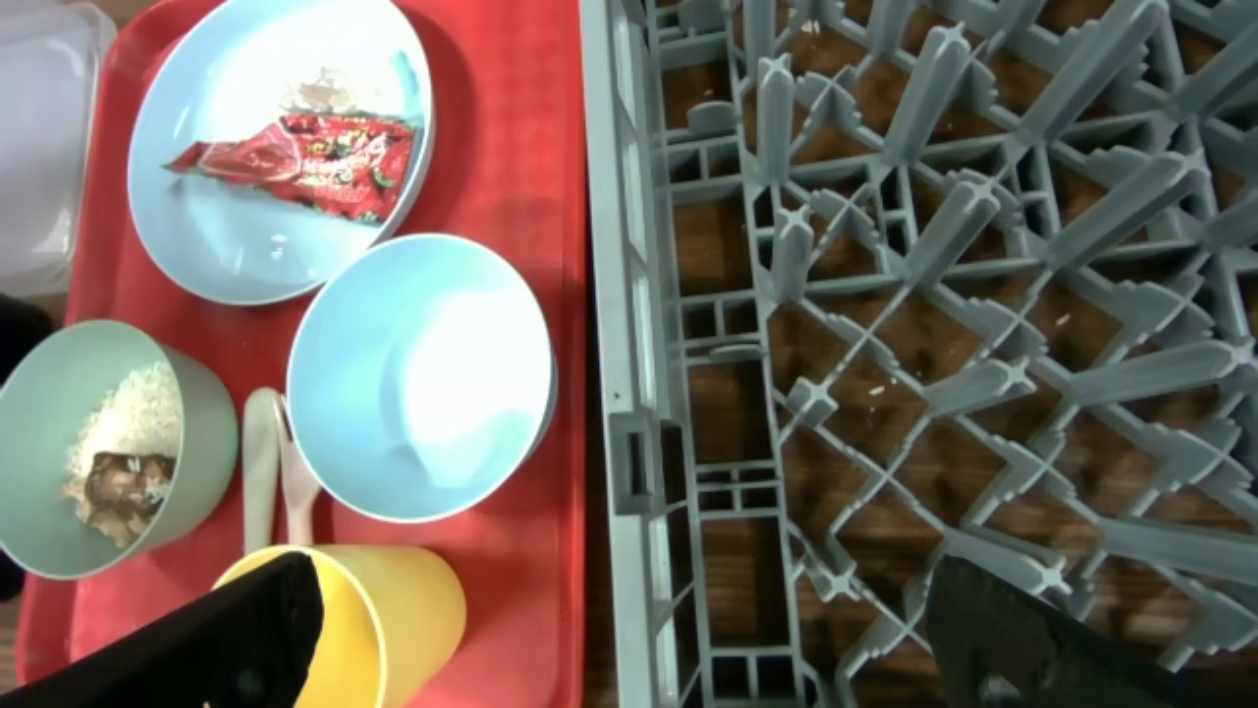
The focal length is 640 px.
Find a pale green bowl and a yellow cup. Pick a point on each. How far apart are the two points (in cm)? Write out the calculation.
Pale green bowl: at (75, 366), depth ≈ 32.0 cm
Yellow cup: at (396, 606), depth ≈ 22.5 cm
Offset across the image ≈ 21.3 cm
Depth offset = 32.0 - 22.5 = 9.5 cm
Distance = √(offset across the image² + depth offset²) = √(21.3² + 9.5²) = 23.3 cm
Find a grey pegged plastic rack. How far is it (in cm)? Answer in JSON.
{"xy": [1176, 134], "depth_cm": 24.7}
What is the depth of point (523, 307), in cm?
28.2
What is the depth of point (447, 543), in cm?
29.4
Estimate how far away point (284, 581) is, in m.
0.085
